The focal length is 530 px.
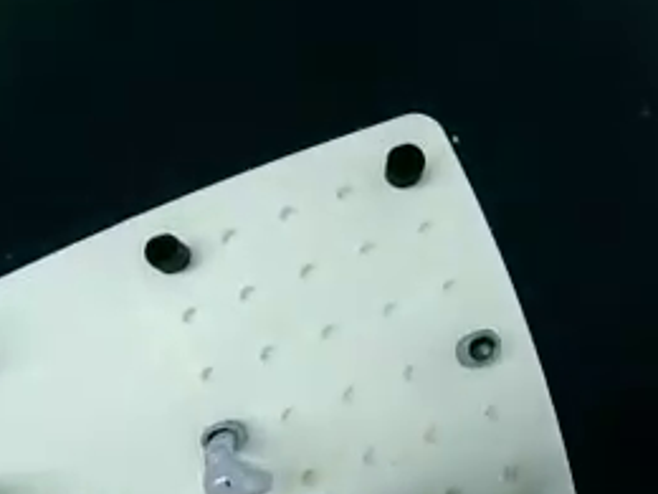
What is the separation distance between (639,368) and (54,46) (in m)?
0.268

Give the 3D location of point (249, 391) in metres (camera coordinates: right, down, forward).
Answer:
(-0.024, 0.044, 0.158)

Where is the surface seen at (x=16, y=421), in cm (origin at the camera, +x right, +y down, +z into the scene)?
(-10.9, 6.0, 15.7)

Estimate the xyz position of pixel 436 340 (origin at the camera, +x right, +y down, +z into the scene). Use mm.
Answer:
(34, 28, 161)

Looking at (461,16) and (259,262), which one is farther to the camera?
(461,16)

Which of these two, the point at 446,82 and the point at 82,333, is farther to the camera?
the point at 446,82

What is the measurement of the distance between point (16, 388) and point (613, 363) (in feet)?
0.687

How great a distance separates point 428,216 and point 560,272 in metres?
0.050

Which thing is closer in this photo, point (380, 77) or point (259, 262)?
point (259, 262)

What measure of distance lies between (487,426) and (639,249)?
87 millimetres

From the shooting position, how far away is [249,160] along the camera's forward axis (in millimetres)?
185

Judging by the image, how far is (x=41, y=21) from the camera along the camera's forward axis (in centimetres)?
21.1

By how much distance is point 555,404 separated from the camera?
160 millimetres

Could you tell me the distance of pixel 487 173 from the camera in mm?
181

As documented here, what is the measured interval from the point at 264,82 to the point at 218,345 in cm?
9.9

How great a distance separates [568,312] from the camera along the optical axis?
16.8 cm

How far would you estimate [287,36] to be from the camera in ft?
0.652

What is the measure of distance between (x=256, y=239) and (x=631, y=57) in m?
0.176

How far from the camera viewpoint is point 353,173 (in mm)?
175

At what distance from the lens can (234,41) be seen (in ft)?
0.653

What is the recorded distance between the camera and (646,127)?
0.606ft
